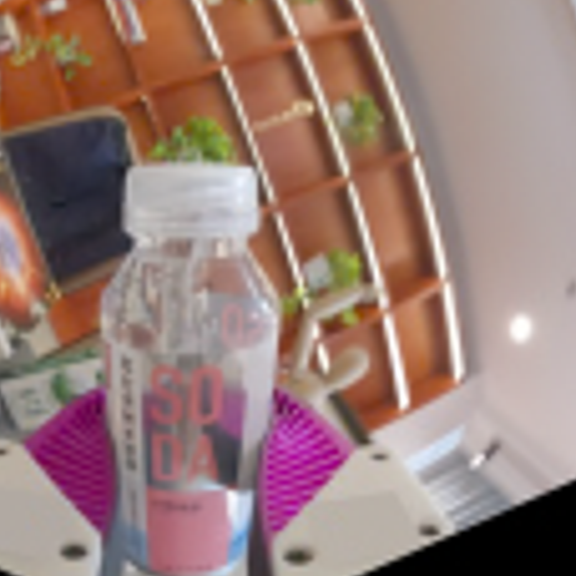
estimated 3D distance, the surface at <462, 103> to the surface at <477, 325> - 1.5 meters.
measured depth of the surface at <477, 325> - 2.9 meters.
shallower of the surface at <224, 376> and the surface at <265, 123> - The surface at <224, 376>.
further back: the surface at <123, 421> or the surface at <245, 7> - The surface at <245, 7>.
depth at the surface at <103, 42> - 2.0 meters.
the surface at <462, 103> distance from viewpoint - 2.1 meters.
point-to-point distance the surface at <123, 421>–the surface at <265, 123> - 2.4 meters.
